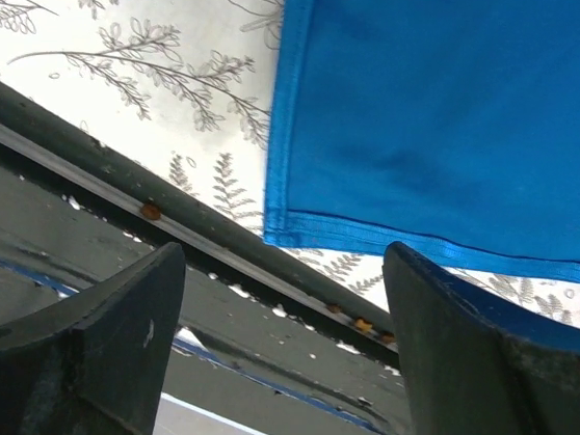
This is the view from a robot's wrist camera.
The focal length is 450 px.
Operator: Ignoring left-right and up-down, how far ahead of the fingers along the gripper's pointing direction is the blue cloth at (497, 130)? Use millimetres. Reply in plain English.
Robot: For the fingertips to be even with the blue cloth at (497, 130), the arm must advance 40 millimetres.
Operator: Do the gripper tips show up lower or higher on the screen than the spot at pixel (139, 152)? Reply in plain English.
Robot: The gripper tips are lower in the camera image.
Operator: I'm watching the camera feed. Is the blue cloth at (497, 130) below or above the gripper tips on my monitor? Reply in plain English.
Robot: The blue cloth at (497, 130) appears above the gripper tips in the image.
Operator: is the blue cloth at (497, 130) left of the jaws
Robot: no
